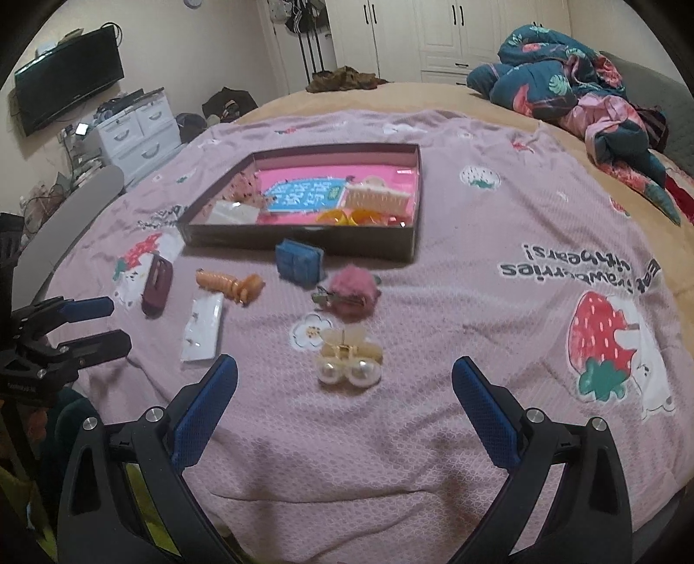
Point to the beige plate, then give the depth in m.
I don't see any beige plate in this image.
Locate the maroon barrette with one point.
(157, 283)
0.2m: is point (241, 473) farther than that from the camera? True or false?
False
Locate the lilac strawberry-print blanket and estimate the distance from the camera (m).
(433, 434), 0.136m
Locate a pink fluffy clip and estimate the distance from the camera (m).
(352, 292), 0.199m
